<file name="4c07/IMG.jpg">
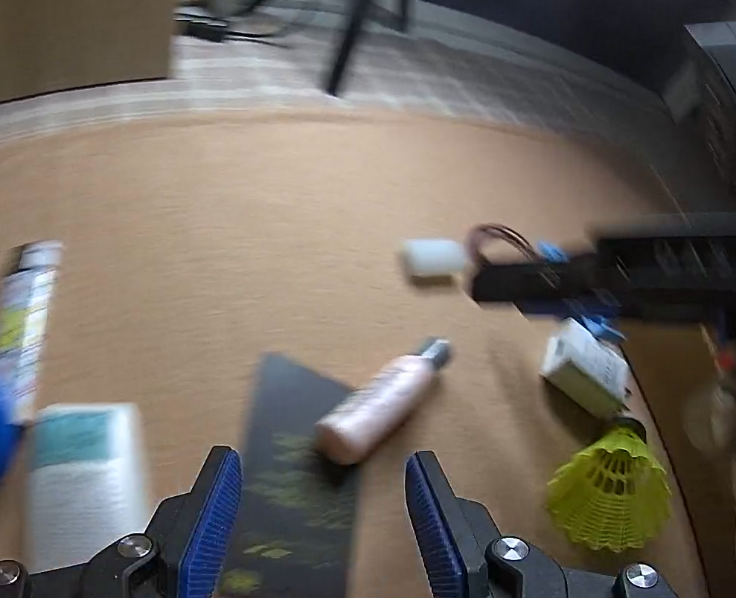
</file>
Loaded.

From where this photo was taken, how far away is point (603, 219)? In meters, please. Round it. 0.36
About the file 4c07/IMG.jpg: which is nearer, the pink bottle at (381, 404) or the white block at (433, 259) pink bottle
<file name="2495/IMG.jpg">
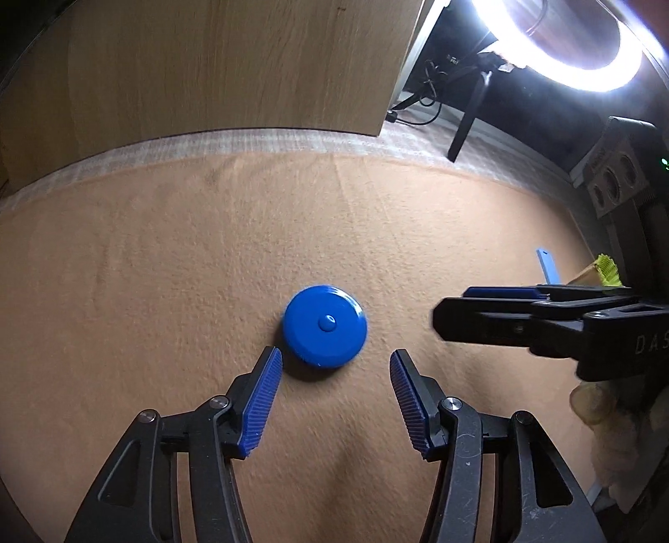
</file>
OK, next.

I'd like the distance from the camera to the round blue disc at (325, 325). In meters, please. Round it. 0.14
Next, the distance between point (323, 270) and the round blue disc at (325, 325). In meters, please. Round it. 0.05
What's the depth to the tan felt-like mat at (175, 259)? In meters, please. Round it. 0.15
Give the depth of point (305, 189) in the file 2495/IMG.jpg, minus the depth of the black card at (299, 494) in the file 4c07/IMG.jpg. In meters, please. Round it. 0.05
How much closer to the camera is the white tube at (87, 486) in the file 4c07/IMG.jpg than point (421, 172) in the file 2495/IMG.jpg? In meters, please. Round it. 0.15
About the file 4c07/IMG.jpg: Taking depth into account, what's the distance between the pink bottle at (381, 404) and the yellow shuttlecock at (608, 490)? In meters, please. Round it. 0.14
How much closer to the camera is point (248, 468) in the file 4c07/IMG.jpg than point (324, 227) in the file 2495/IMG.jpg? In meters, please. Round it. 0.03
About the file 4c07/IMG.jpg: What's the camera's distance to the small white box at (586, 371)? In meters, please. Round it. 0.22
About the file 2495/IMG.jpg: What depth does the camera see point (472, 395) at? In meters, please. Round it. 0.16
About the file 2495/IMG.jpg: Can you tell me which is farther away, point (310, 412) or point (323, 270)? point (323, 270)
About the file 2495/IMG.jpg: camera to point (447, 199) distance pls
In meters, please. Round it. 0.26
